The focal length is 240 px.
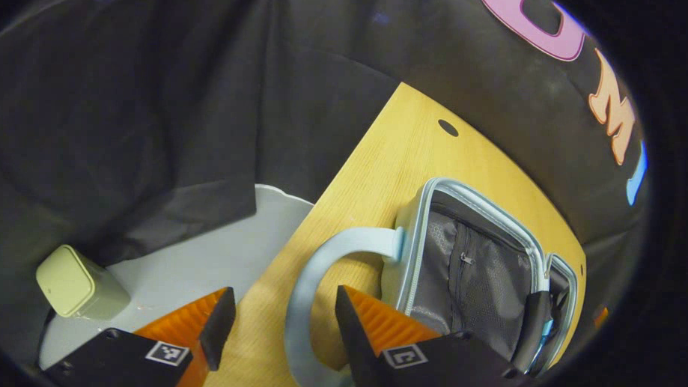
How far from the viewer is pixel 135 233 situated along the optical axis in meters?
0.47

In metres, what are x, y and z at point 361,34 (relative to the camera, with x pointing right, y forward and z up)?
(0.067, 0.439, 0.409)

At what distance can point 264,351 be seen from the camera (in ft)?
0.44

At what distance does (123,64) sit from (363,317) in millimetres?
445

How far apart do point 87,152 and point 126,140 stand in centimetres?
8.7

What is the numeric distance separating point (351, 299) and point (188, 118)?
1.652 ft

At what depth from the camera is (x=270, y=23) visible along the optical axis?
15.24 inches

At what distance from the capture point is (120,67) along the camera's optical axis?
0.19 meters

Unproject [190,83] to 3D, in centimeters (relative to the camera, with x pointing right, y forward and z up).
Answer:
(-28.3, 34.9, 25.0)

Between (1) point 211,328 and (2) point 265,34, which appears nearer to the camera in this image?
(1) point 211,328

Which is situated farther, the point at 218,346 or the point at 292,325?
the point at 292,325

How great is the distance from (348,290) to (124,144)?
46.7 centimetres

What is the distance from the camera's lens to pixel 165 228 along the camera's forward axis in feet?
1.77

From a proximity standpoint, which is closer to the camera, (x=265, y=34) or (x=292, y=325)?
(x=292, y=325)

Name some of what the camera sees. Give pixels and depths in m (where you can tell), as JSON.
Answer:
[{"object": "wooden table", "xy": [410, 144], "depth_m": 0.366}, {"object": "pale green box", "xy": [77, 284]}, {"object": "pale blue carry handle", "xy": [305, 295], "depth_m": 0.144}, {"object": "suitcase", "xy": [485, 265]}]

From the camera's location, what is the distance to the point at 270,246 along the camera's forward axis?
28.88 inches

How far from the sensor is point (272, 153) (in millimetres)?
742

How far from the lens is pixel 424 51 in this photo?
438 millimetres
